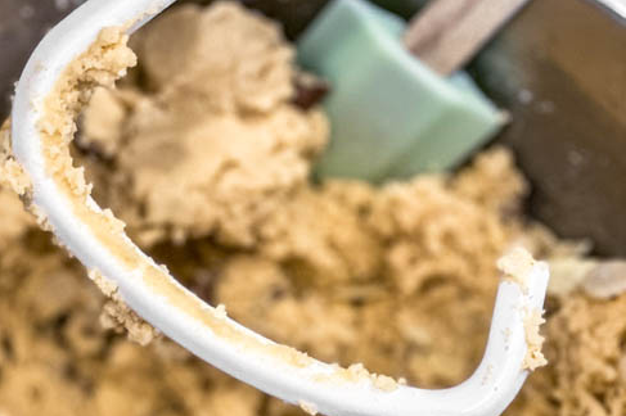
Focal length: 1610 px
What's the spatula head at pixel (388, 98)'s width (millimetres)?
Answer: 59 millimetres
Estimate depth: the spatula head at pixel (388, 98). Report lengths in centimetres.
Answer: 47 centimetres
